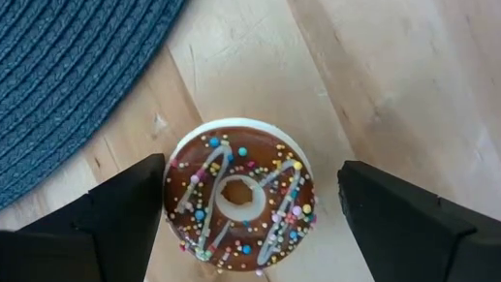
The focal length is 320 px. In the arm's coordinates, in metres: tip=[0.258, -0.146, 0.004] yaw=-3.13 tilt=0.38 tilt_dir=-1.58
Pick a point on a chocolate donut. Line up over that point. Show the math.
Chocolate donut: pixel (240, 194)
Spot straight below the gripper: (255, 170)
Error right in the picture ≈ -0.005 m
Error up in the picture ≈ -0.006 m
Picture right, in the arm's axes = (cos(yaw), sin(yaw)) = (cos(-3.13), sin(-3.13)) = (-1.000, -0.012)
Picture up, in the arm's axes = (-sin(yaw), cos(yaw)) = (0.012, -1.000)
Move = error right × picture right + error up × picture up = -0.005 × (-1.000, -0.012) + (-0.006) × (0.012, -1.000) = (0.005, 0.006) m
New position = tip + move = (0.258, -0.146) + (0.005, 0.006) = (0.263, -0.140) m
Length of the move = √(0.005² + 0.006²) = 0.008 m
Lined up to begin with (within 0.02 m)? 0.008 < 0.02, so yes
